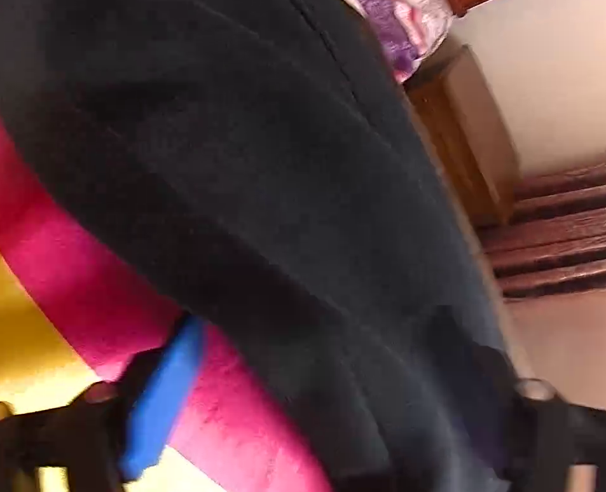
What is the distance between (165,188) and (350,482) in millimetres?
113

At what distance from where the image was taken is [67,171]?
88 mm

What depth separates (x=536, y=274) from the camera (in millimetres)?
1077

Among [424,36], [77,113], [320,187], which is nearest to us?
[77,113]

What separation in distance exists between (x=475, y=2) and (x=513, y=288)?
91.7cm

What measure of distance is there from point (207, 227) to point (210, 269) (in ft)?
0.035

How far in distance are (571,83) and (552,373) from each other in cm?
98.5

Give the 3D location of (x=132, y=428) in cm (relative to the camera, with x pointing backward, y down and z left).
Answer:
(-6.4, 3.5, 3.3)

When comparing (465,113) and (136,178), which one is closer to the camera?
(136,178)

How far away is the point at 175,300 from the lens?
9.7cm

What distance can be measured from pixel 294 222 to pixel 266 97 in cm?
3.8

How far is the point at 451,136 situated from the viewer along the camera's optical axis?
3.355 ft

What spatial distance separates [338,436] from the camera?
0.115 meters

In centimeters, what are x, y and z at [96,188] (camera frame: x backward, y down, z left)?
(-9.0, -1.4, 5.3)

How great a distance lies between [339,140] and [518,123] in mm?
1463

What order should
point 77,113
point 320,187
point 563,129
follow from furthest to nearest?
point 563,129, point 320,187, point 77,113

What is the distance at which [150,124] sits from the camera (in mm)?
94

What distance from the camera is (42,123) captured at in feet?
0.279

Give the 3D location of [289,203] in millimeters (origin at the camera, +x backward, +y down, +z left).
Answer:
(-108, -12, 4)

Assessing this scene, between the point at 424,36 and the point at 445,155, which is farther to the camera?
the point at 445,155

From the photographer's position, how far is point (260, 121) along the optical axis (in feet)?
0.356

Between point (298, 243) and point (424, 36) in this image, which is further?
point (424, 36)

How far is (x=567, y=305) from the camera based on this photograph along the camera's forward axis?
41.28 inches
